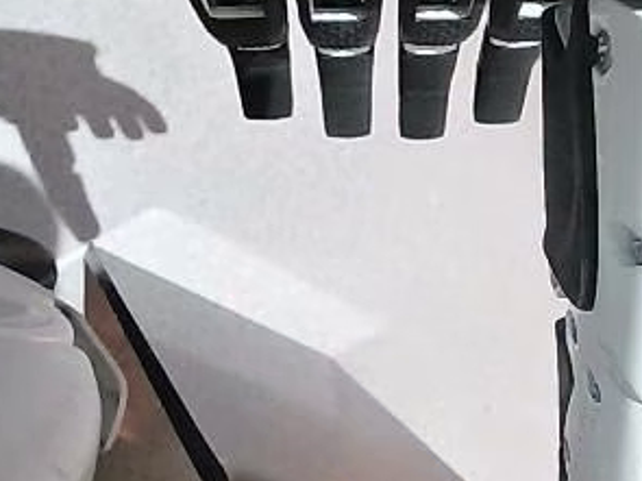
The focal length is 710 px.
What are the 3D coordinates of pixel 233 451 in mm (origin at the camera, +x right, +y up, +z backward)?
(-35, -87, -307)

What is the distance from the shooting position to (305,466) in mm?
342

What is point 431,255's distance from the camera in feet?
2.58

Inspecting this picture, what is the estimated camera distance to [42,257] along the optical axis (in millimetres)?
555

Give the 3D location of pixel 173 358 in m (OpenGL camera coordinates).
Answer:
(-0.078, -0.062, -0.393)

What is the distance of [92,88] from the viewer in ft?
1.83

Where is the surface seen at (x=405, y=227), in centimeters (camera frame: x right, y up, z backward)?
(9.3, 1.4, -75.9)

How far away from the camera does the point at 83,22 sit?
54.7cm

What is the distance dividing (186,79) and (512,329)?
20.36 inches

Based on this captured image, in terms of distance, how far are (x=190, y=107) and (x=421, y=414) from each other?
1.447 feet

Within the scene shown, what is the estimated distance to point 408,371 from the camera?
797 millimetres

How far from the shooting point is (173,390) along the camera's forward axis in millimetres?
348

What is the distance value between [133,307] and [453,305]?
17.74 inches

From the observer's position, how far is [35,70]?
0.54 metres

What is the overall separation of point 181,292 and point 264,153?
144 mm

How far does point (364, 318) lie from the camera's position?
751mm
